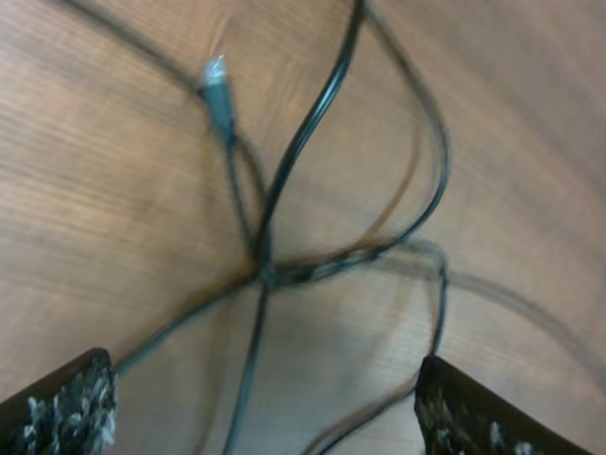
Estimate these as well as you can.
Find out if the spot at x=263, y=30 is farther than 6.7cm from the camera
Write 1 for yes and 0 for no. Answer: 1
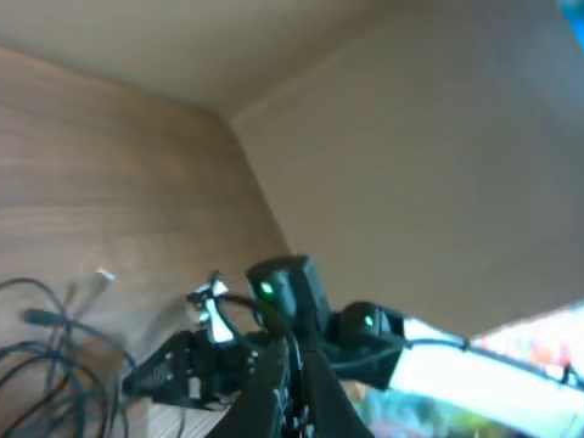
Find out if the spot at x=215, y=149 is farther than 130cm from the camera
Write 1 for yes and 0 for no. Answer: 0
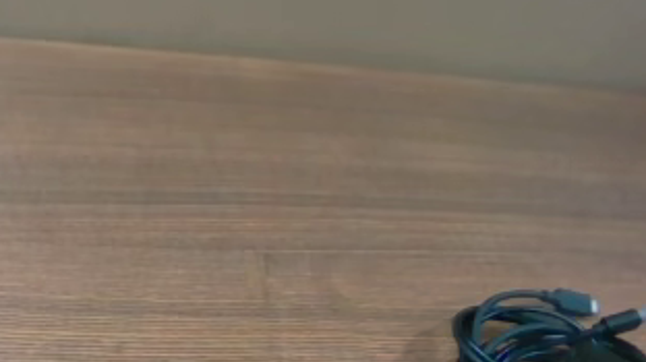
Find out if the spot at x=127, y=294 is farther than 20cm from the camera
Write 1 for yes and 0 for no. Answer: 1
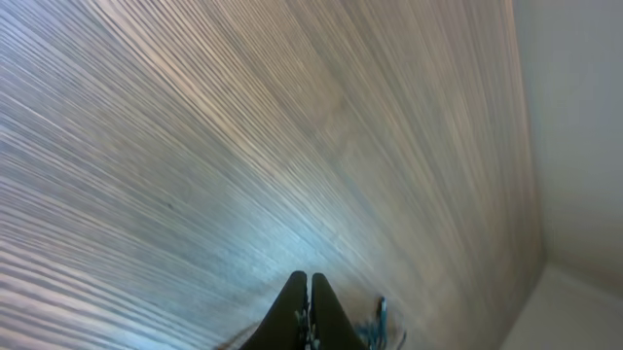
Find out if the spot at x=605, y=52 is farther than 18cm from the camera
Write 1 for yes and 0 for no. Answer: 1
